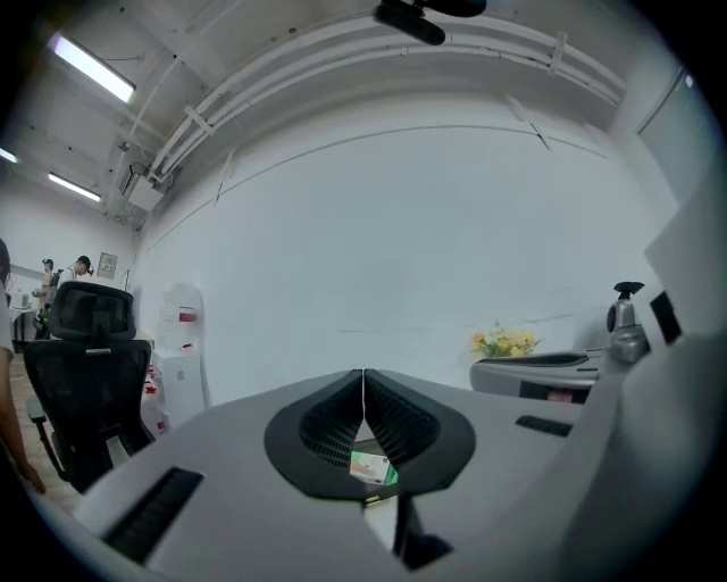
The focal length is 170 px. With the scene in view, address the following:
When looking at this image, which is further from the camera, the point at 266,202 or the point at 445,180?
the point at 266,202

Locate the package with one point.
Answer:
[374, 467]

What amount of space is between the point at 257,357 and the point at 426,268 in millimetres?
904

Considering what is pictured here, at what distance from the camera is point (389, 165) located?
2.463ft

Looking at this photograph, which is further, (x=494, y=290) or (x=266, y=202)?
(x=266, y=202)

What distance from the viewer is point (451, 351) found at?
55.8 centimetres

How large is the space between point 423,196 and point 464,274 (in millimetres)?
383

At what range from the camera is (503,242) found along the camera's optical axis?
1.849 ft

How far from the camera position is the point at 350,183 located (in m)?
0.787

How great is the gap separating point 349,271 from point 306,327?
31.0 cm

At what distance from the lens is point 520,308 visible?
1.680 ft

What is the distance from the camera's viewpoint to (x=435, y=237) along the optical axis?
63.8cm

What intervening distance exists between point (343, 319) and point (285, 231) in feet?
1.866

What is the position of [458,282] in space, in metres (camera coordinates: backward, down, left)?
(-0.591, -0.025, -0.352)

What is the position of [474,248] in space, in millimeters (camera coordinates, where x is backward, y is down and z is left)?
(-593, -160, -431)

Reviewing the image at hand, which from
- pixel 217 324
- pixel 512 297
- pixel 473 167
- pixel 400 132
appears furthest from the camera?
pixel 217 324

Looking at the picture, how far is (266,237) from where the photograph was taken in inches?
34.42

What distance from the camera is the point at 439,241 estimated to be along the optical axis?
2.075 feet
